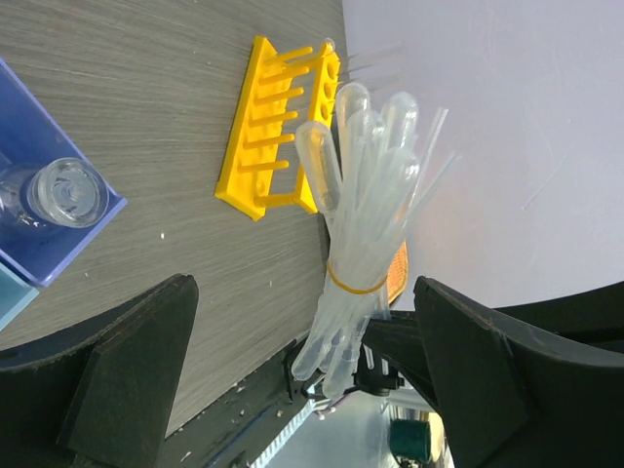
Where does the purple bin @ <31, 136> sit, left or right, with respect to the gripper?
left

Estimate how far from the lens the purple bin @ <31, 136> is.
around 0.232 m

